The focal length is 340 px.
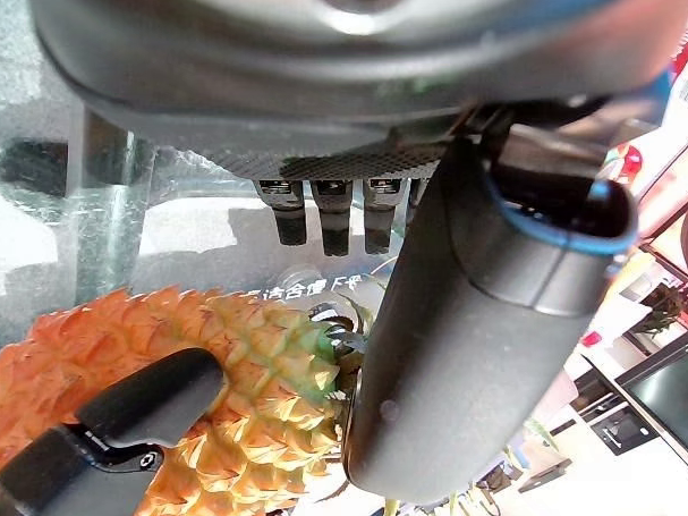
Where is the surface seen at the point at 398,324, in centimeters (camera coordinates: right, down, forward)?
(1.1, 1.4, 6.8)

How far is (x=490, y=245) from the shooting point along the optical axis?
0.050 metres

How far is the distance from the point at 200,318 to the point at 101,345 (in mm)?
34

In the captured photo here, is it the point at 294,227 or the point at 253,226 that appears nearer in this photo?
the point at 294,227

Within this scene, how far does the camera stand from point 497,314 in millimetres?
53

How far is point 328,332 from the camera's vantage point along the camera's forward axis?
0.527 feet

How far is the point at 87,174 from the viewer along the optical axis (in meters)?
0.233

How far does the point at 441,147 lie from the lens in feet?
0.227

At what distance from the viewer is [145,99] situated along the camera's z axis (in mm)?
53

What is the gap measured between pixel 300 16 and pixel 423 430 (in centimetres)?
7.5

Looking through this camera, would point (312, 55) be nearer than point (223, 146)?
Yes

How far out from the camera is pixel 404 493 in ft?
0.282

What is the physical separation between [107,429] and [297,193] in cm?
9.9

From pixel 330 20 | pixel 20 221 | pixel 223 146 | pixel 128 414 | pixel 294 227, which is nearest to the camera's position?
pixel 330 20

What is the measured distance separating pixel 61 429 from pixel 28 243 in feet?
0.711

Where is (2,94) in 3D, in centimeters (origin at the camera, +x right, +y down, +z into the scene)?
(-17.5, -8.4, 18.3)

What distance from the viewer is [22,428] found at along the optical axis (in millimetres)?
106

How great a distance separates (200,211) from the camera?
299mm

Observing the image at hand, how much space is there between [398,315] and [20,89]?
0.775ft

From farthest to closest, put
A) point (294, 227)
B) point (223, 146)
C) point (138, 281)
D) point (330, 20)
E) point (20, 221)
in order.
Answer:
point (138, 281), point (20, 221), point (294, 227), point (223, 146), point (330, 20)

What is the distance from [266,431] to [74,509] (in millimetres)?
58

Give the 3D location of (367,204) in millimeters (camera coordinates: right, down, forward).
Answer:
(10, -23, 152)

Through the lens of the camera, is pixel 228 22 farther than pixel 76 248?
No
